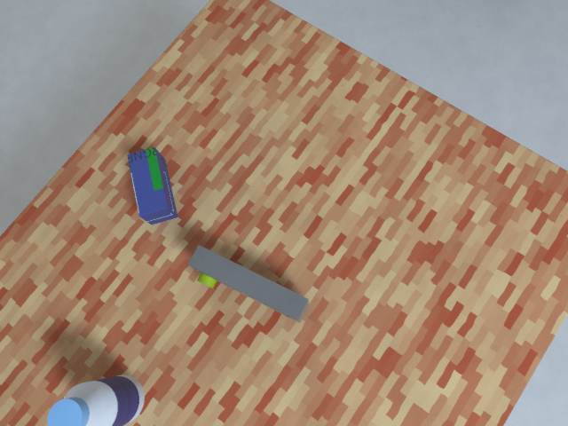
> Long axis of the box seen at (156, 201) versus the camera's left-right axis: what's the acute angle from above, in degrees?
74
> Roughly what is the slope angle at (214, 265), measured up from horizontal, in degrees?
0
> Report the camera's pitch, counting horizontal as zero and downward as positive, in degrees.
74
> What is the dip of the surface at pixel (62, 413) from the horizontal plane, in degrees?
0
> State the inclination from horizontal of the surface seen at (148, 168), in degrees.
0
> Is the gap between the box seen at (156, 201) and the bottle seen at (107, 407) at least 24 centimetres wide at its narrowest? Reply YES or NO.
NO.
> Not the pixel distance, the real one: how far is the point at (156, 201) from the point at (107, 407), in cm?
21
